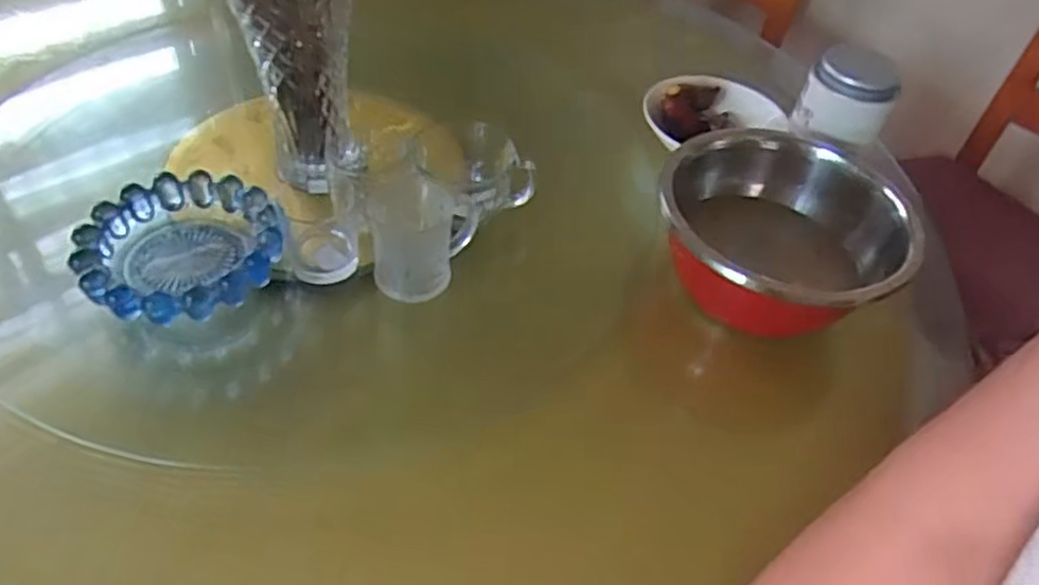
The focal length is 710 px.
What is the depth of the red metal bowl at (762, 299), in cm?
74.0
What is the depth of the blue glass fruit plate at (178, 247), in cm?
67.8
